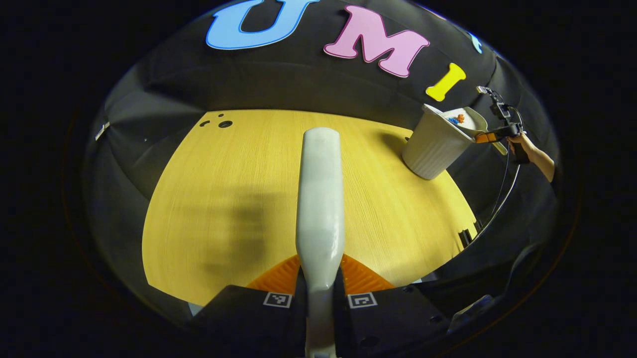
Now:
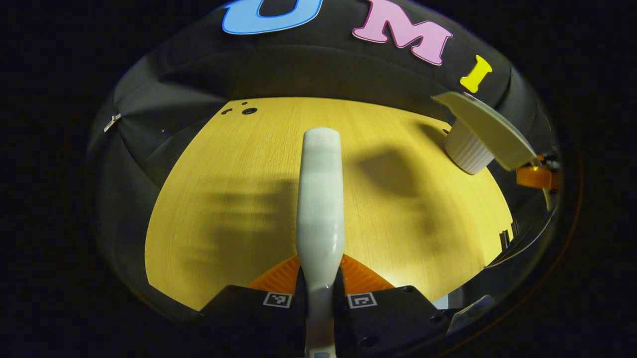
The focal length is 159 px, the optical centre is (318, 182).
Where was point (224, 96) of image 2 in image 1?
[202, 107]
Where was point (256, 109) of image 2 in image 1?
[231, 122]
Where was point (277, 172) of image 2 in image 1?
[252, 183]
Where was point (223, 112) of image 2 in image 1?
[201, 124]
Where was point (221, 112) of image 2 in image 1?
[199, 124]
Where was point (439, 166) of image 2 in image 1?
[394, 172]
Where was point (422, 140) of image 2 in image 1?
[381, 149]
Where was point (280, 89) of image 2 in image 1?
[254, 102]
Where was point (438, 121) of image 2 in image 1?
[401, 128]
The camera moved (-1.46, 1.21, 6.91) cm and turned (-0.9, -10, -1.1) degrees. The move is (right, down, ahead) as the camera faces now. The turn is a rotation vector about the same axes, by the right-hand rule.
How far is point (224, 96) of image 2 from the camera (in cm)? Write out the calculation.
Same point in image 1: (202, 107)
Lens distortion: too large to triangulate
Estimated depth ≈ 45.5 cm
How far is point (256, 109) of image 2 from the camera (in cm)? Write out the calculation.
Same point in image 1: (231, 122)
Lens distortion: too large to triangulate
Estimated depth ≈ 43.9 cm
